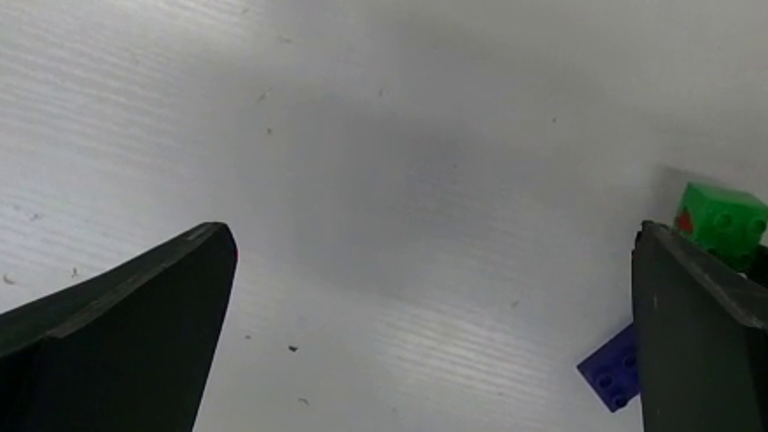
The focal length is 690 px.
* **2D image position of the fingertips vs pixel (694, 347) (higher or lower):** higher
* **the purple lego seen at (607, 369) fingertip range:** 24 cm
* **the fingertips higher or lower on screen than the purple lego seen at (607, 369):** higher
